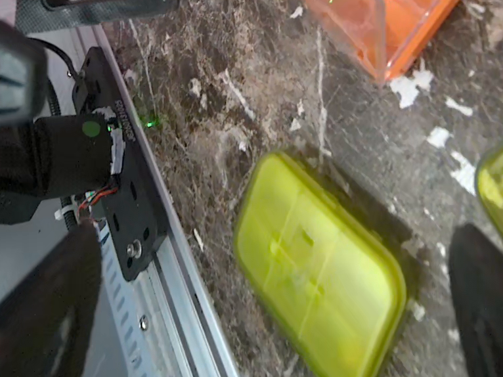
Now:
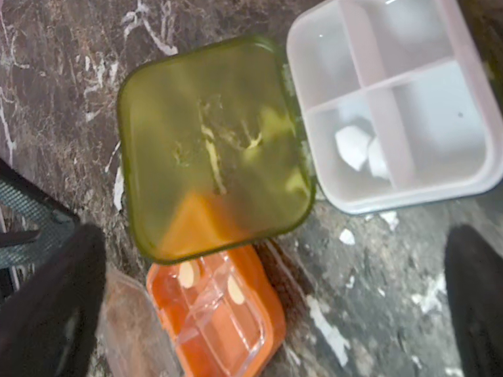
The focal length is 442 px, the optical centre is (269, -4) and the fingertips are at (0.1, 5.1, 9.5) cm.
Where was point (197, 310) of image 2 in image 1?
[365, 1]
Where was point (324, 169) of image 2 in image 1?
out of view
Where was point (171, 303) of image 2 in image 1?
[339, 1]
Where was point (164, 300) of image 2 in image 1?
out of view
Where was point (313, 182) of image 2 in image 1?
out of view
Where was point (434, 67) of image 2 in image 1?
out of view
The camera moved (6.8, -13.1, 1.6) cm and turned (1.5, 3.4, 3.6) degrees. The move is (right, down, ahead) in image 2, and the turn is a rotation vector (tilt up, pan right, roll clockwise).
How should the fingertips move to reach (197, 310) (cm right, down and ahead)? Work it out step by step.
In image 1: (365, 1)
Lens distortion: small
Corrected for the turn = (365, 1) rotated by (-1.5, -3.4, -3.6) degrees = (338, 7)
Shift in y = 7 − 310 = -303 px
Pixels from centre = 7 − (-4) = 11 px
Depth = (focal length × move down − pixels from centre × move ahead) / shift = (442 × (-13.1) − 11 × 1.6) / (-303) = (-5790.2 − 17.6) / (-303) = -5807.8 / (-303) = 19.2 cm
Right of the camera ≈ -3.1 cm
Down from the camera ≈ 12.7 cm
Offset = (right, down, depth) − fingertips = (-3.1, 12.7, 19.2) − (0.1, 5.1, 9.5) = (-3.2, 7.6, 9.7) cm
Between the fingers? no
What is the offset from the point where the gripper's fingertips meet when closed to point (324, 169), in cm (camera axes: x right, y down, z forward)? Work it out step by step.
In image 1: out of view, so can't triangulate
Depth by eye ≈ 15.9 cm
Right of the camera ≈ 2.0 cm
Down from the camera ≈ 5.8 cm
Offset = (right, down, depth) − fingertips = (2.0, 5.8, 15.9) − (0.1, 5.1, 9.5) = (1.9, 0.7, 6.4) cm
Between the fingers? no
